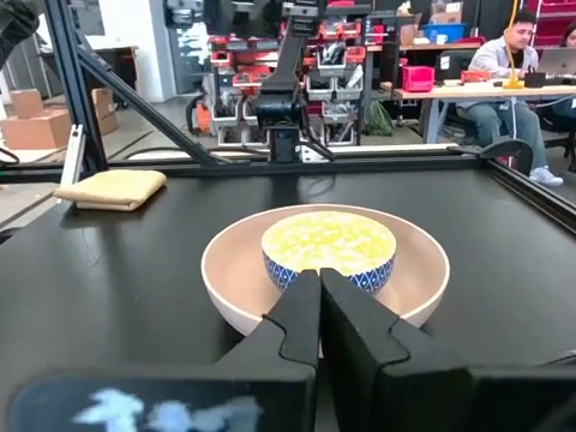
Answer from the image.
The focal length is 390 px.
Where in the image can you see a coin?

no coin in view

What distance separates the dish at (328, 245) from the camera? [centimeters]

34.1 cm

